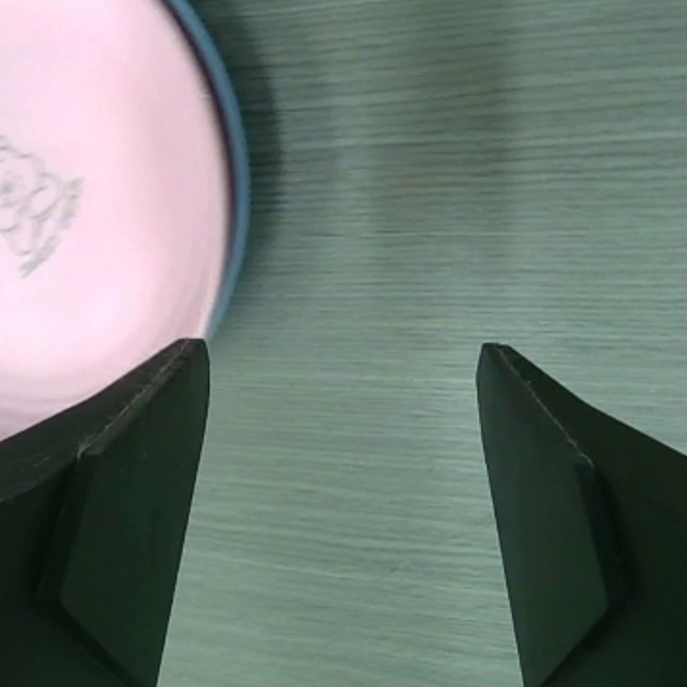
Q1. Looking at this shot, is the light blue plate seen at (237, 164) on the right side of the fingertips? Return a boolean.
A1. False

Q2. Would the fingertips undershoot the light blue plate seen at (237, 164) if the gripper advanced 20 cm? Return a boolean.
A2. False

